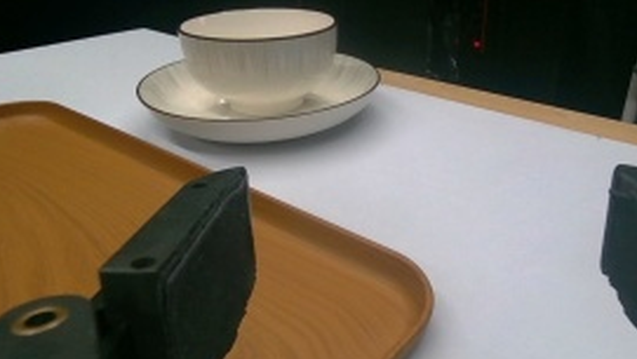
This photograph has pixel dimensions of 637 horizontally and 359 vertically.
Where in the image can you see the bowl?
(257,50)

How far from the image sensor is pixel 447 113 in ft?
1.33

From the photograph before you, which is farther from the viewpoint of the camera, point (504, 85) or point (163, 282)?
point (504, 85)

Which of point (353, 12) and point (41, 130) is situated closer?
point (41, 130)

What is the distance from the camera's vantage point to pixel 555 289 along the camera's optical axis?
8.50 inches

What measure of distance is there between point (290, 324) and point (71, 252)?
119mm

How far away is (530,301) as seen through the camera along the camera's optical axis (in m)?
0.21

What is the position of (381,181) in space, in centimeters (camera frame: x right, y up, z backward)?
(4.0, -0.1, -31.0)

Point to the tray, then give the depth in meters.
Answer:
(3, 191), 0.314 meters

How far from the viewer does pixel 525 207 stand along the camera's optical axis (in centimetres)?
27.6

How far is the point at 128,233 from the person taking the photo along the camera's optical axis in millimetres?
270

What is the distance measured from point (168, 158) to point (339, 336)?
0.571ft

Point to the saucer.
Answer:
(342, 90)

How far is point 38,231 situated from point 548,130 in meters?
0.34

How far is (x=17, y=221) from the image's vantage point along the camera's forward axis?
0.931ft

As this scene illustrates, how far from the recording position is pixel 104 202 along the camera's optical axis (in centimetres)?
29.7

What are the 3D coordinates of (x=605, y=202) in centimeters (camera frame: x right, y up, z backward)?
(16.6, -1.4, -27.7)

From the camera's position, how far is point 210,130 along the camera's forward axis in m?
0.34

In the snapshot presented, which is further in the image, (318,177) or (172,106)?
(172,106)

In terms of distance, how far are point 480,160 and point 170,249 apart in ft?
0.94
